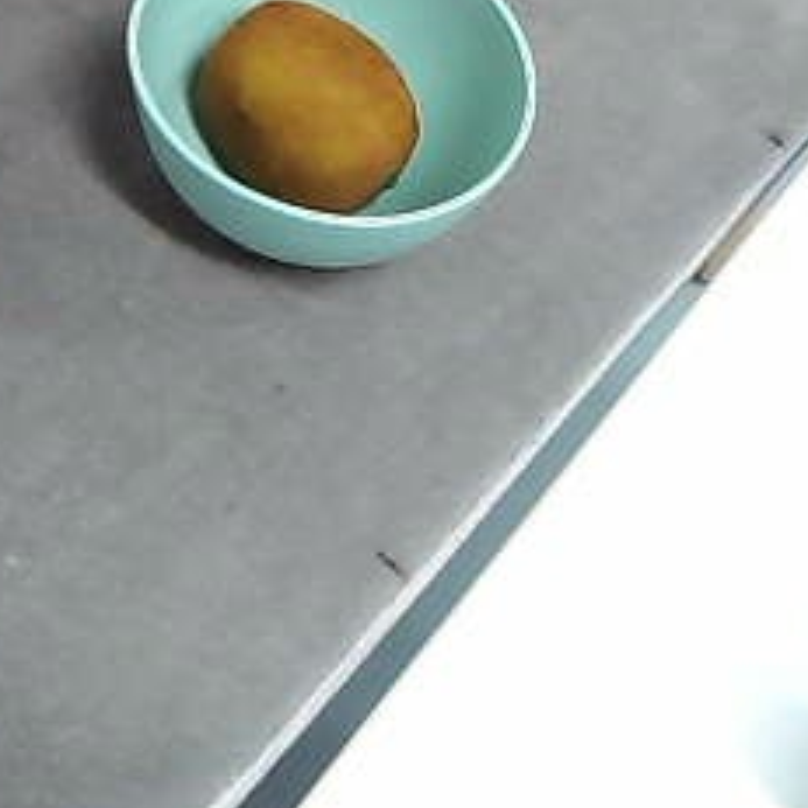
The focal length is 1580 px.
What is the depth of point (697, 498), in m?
0.465
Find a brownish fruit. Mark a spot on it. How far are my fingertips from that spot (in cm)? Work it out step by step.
Where the fingertips would meet: pixel (378, 628), depth ≈ 12.3 cm
Brownish fruit: pixel (306, 106), depth ≈ 46.3 cm
Forward = object depth − fingertip depth = 46.3 − 12.3 = 34.0 cm
Right of the fingertips ≈ -1.8 cm
Down from the fingertips ≈ -7.1 cm
Total distance = √(forward² + right² + down²) = √(34.0² + (-1.8)² + (-7.1)²) = 34.8 cm
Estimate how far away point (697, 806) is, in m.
0.411
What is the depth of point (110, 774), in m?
0.386
